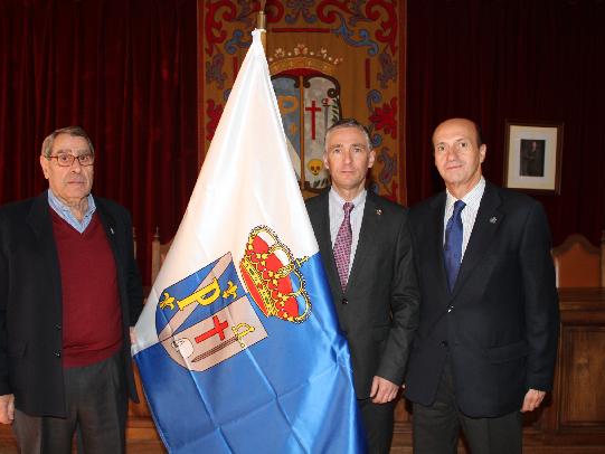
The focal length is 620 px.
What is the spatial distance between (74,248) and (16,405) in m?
0.52

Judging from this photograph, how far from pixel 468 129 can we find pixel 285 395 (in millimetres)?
1031

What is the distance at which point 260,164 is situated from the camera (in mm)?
1871

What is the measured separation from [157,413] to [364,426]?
0.64m

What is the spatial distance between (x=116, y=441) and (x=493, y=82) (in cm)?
441

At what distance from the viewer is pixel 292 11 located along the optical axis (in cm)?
500

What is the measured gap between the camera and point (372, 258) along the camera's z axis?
6.57ft

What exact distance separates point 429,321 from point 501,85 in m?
3.81

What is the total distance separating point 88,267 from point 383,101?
11.7 feet

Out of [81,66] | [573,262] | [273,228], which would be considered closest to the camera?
[273,228]

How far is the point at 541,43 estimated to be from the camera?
5.24 metres

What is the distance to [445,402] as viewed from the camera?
6.66ft

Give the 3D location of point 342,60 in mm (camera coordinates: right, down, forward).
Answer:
(329, -1356, 5026)

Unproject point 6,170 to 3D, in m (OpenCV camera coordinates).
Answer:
(-2.44, -0.47, 5.08)

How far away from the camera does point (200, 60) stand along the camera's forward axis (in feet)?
16.5

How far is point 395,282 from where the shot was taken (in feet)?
6.72

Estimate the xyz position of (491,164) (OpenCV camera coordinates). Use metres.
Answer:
(1.61, -0.53, 5.25)

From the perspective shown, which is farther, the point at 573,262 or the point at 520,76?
the point at 520,76

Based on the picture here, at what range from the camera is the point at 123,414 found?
6.77 feet

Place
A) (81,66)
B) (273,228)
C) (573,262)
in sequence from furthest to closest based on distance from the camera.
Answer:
(81,66), (573,262), (273,228)

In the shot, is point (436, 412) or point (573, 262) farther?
point (573, 262)

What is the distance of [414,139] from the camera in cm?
521

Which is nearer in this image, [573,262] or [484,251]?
[484,251]
